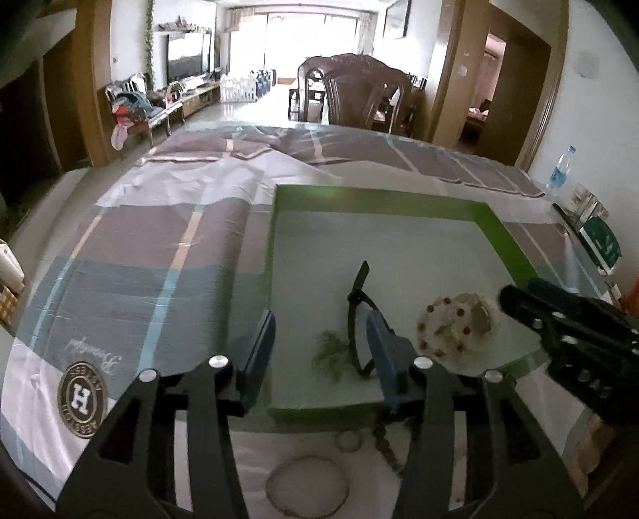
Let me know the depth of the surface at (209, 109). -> 3.468 m
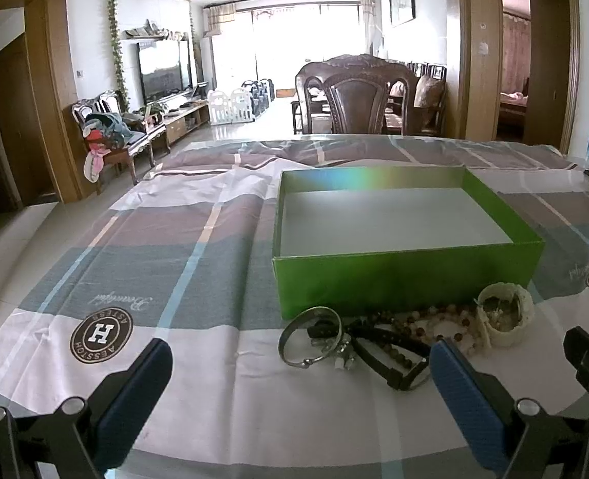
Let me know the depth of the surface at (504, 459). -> 0.049 m
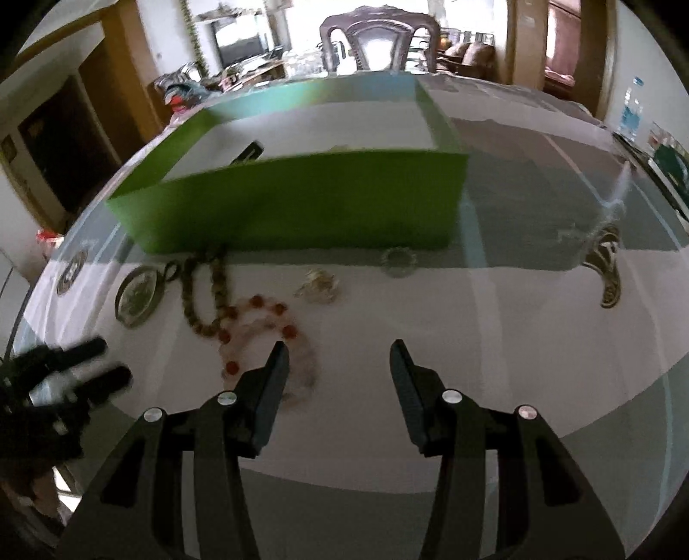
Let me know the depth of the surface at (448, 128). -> 0.138 m
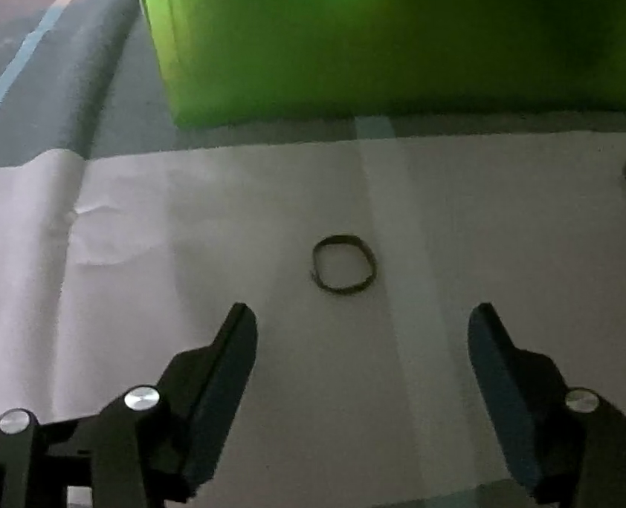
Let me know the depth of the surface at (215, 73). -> 0.159 m
